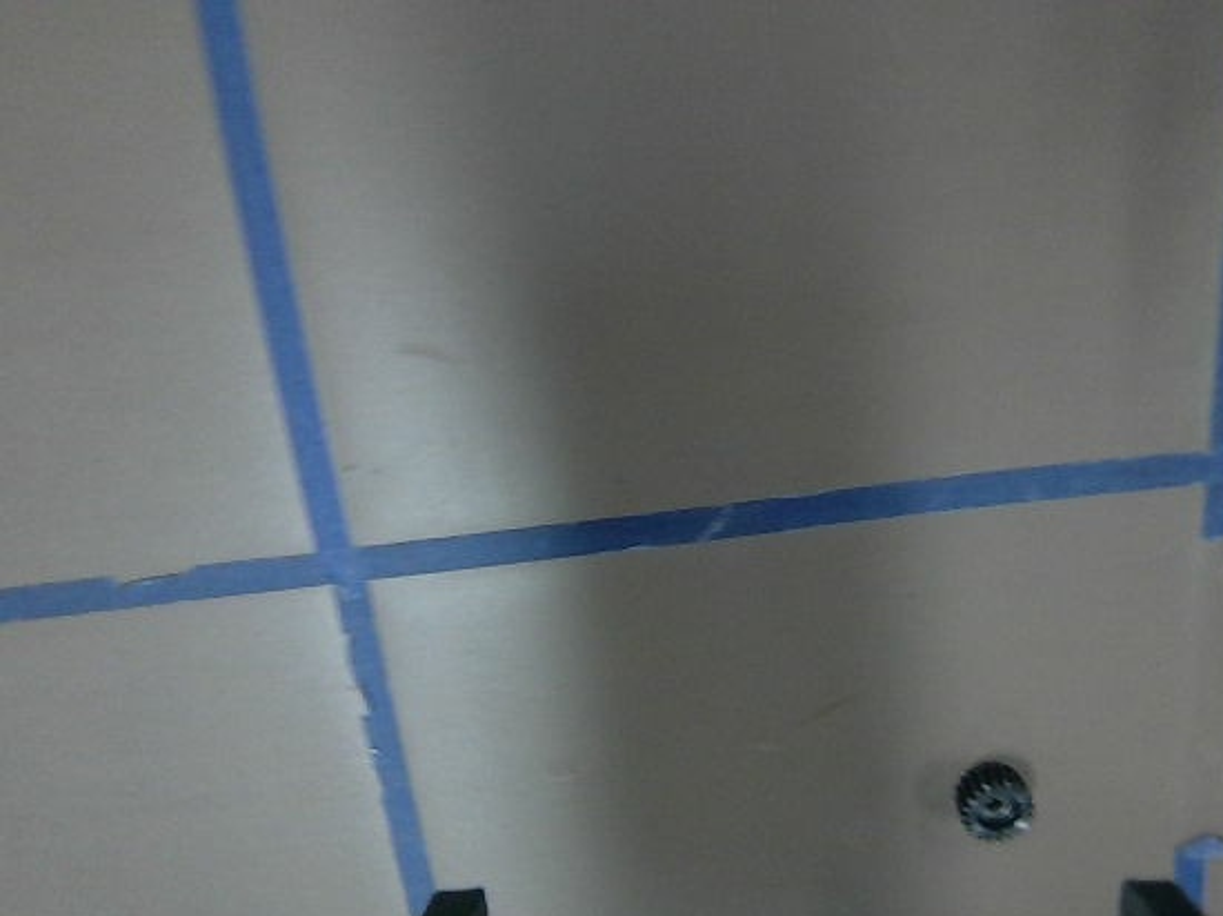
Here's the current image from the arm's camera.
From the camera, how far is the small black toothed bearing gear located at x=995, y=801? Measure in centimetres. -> 31
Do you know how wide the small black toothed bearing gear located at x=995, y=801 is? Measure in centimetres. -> 2
